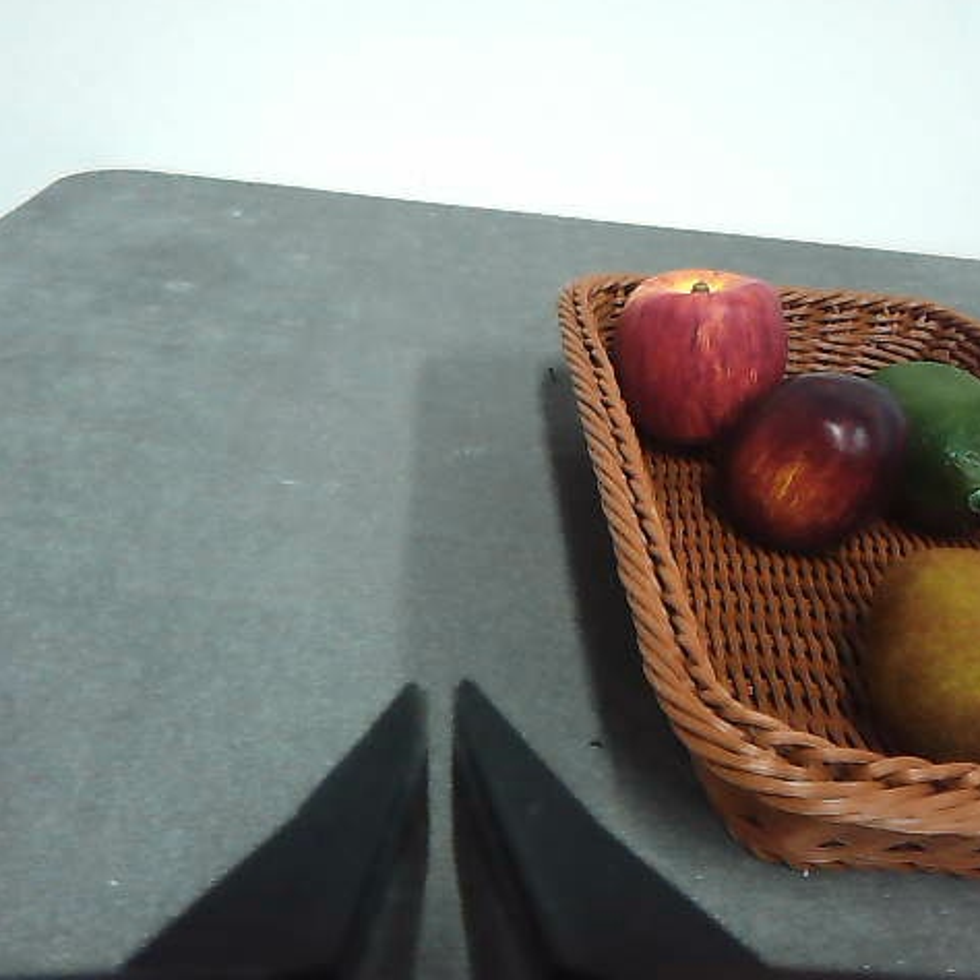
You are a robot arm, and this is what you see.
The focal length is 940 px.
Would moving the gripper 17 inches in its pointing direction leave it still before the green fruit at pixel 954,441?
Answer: No
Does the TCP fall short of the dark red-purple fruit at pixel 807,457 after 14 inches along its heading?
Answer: No
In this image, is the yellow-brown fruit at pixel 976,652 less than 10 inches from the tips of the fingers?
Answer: Yes
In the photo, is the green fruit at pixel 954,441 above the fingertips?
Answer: Yes
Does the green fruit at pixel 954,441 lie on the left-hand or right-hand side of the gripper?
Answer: Right
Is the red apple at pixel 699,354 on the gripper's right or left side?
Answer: Right
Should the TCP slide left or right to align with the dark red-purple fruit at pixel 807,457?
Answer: Right
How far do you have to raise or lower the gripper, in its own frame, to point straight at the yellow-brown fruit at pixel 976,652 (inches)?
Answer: Down 2.3 inches
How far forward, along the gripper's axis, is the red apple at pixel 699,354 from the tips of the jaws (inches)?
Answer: 9.8 inches
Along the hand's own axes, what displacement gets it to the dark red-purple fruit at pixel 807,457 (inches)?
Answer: Right 4.8 inches, down 1.2 inches, forward 7.7 inches
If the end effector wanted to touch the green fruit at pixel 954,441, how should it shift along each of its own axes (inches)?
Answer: Right 7.2 inches, down 1.3 inches, forward 8.5 inches
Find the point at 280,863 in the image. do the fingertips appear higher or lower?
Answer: Higher
